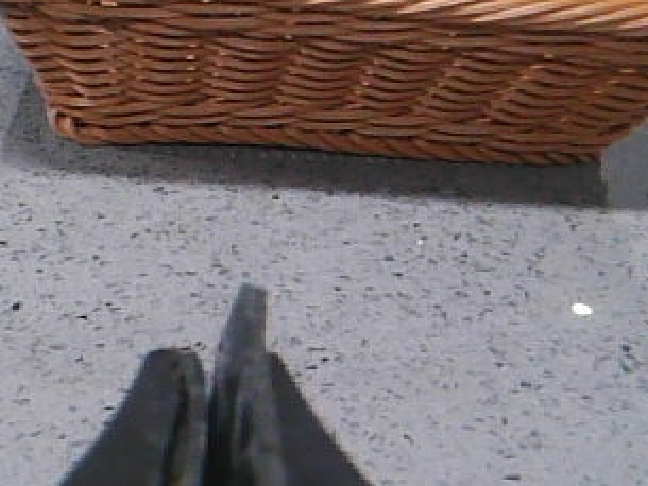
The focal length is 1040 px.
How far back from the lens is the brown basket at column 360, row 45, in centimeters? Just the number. 27.4
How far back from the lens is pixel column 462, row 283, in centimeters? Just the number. 27.0
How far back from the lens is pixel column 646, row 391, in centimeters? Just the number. 24.3
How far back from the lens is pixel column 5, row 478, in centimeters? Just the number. 19.2
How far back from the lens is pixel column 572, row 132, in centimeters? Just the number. 31.6
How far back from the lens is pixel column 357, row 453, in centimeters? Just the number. 21.2
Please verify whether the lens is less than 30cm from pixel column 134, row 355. Yes
